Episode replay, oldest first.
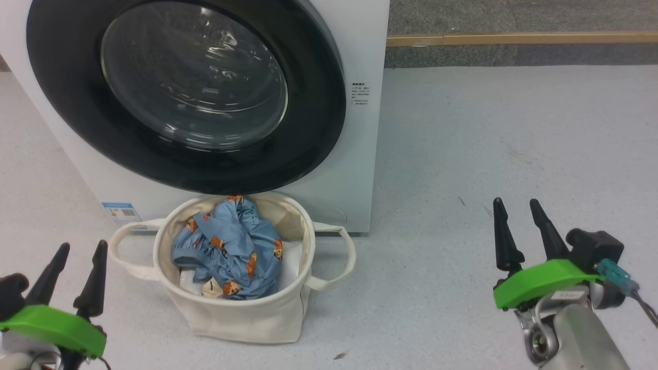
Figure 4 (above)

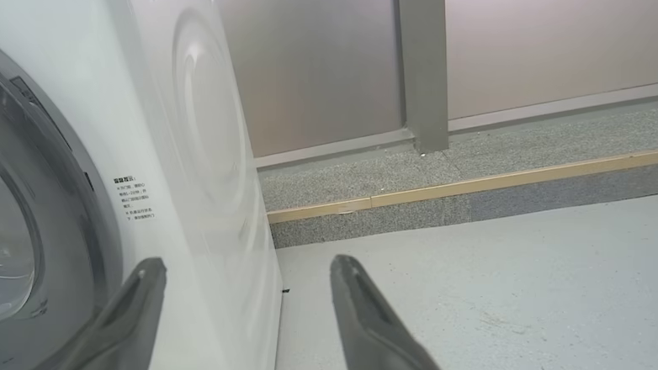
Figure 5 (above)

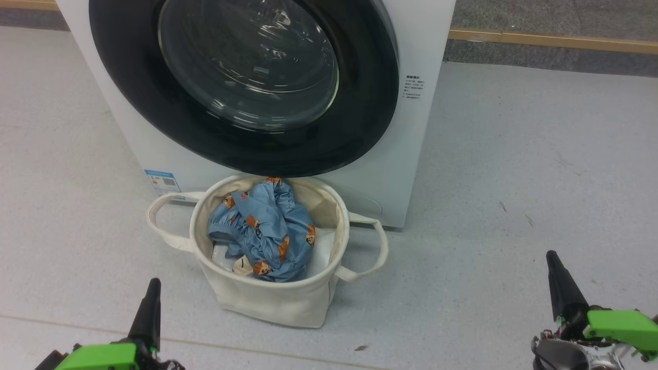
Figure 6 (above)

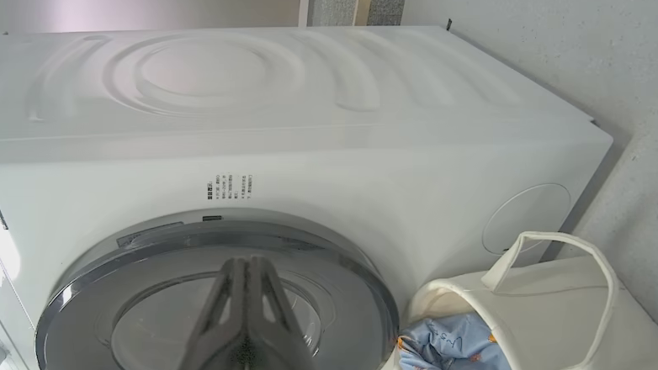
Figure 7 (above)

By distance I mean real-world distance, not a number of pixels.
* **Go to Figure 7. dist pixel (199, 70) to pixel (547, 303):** 511 millimetres.
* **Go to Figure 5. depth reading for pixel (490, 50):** 1350 millimetres.
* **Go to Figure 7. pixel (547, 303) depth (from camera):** 478 millimetres.
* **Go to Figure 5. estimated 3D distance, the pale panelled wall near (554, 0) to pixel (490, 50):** 199 millimetres.
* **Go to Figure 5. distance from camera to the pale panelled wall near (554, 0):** 1306 millimetres.
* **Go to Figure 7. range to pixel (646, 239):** 533 millimetres.
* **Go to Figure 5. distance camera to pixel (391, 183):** 1204 millimetres.
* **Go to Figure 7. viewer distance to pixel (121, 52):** 612 millimetres.
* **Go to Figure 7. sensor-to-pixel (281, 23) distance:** 1320 millimetres.
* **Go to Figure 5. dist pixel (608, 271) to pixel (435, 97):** 622 millimetres.
